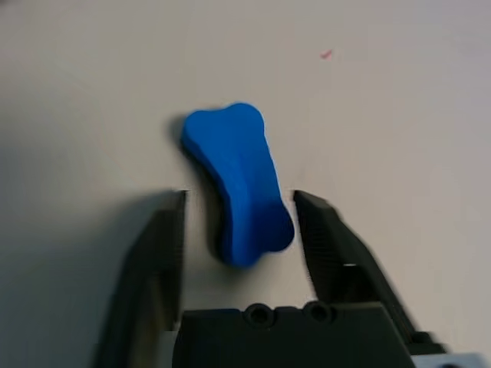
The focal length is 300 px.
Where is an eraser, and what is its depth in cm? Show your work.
Position in the image: (239, 185)
Opposite edges: (215, 109), (257, 260)
Span in pixels = √((257 - 215)² + (260 - 109)²) = 157 px
Actual span ≈ 7.7 cm
Distance from the camera = focal length × actual span / span in pixels = 300 × 7.7 / 157 = 14.7 cm
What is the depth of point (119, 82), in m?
0.154
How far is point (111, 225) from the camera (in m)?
0.138
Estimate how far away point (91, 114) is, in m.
0.147
